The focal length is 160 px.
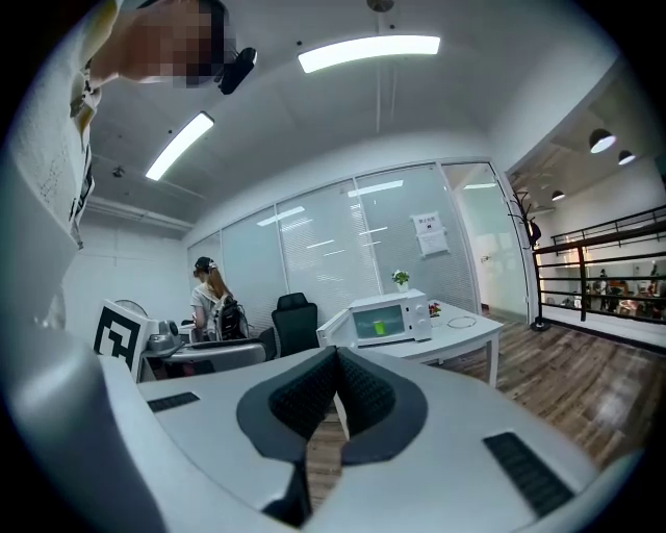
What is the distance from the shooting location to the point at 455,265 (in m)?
1.57

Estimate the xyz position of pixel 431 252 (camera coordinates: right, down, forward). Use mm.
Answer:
(1120, -195, 1641)

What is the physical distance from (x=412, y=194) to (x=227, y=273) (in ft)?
9.56

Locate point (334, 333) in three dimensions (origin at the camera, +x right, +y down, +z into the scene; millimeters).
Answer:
(1, 290, 678)

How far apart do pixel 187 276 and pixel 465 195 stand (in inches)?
193.37

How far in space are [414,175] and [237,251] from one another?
2.74m

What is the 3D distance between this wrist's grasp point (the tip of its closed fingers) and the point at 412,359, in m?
0.79

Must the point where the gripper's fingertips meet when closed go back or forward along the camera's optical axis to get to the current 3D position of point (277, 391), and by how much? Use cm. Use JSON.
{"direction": "back", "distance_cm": 4.8}

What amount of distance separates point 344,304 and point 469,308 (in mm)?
1526

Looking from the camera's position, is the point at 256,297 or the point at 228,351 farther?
the point at 256,297

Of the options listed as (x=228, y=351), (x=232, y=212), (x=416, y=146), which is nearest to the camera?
(x=228, y=351)

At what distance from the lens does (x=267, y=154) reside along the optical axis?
2.19m

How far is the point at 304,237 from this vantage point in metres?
1.98

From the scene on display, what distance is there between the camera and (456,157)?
1.58 metres

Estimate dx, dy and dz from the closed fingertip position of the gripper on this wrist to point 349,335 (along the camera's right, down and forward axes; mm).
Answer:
(91, 323, 741)

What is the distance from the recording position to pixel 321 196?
1.97m

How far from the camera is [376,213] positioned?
180.1 cm

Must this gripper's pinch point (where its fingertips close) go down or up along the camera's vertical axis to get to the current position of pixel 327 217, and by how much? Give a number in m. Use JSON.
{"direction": "up", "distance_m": 0.715}

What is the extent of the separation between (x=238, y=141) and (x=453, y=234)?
347.9 centimetres

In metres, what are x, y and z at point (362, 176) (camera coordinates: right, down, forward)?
(0.369, -1.211, 1.855)

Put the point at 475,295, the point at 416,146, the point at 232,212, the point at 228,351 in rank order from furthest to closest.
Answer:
the point at 232,212, the point at 416,146, the point at 475,295, the point at 228,351

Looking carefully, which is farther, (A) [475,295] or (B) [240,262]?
(B) [240,262]

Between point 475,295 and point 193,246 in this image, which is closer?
point 475,295

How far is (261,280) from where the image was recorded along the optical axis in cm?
208.6

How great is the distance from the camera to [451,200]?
160.6cm

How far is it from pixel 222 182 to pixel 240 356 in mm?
3490

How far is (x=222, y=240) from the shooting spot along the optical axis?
7.552 ft
